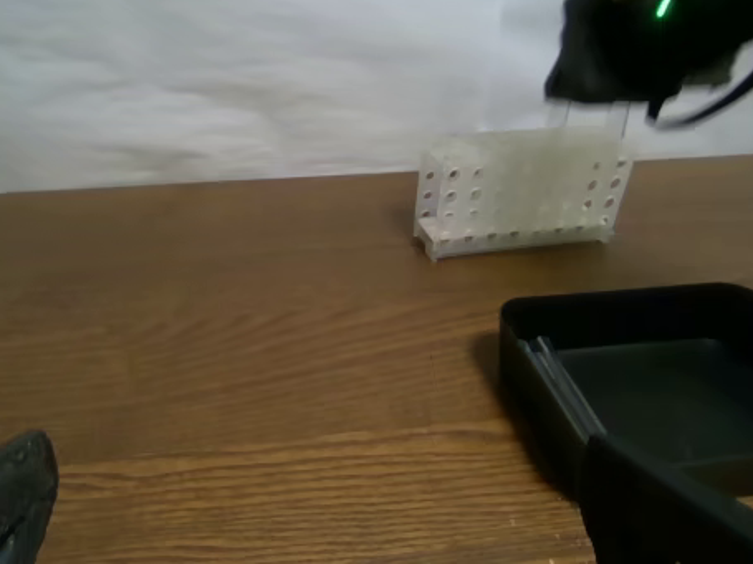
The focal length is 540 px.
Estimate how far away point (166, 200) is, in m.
0.59
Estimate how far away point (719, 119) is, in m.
0.66
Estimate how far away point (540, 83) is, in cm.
60.4
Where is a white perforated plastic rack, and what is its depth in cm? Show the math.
Position in the image: (520, 189)
Edges: (417, 200), (628, 177)
Apparent size = √((628 - 417)² + (200 - 177)²) = 212 px
Real size ≈ 18.8 cm
Depth = focal length · real size / apparent size = 540 · 18.8 / 212 = 47.9 cm
